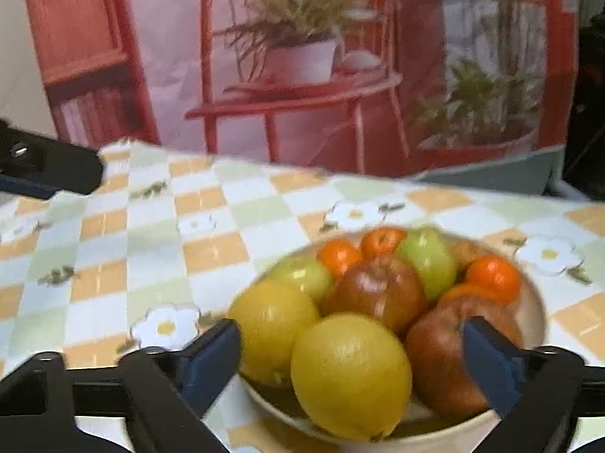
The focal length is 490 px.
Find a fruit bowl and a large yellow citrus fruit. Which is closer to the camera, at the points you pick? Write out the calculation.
Fruit bowl: pixel (423, 433), depth: about 22.7 cm
Large yellow citrus fruit: pixel (350, 369), depth: about 20.1 cm
Compare the depths: 20.1 < 22.7
Closer: large yellow citrus fruit
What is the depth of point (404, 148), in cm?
110.7
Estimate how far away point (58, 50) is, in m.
0.76
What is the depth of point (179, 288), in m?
0.37
